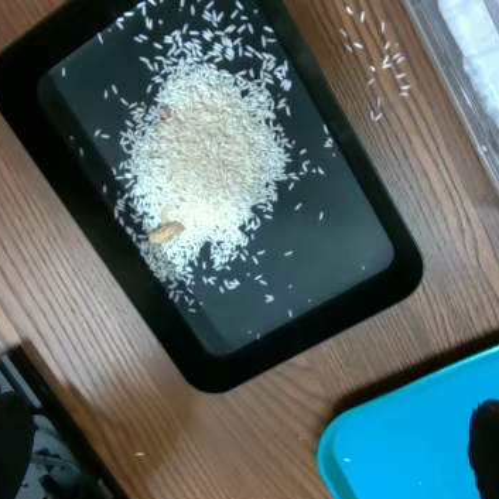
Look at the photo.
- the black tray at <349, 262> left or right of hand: Right
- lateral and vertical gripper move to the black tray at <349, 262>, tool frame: Right: 7.2 cm, down: 8.3 cm
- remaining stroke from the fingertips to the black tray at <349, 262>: 23.7 cm
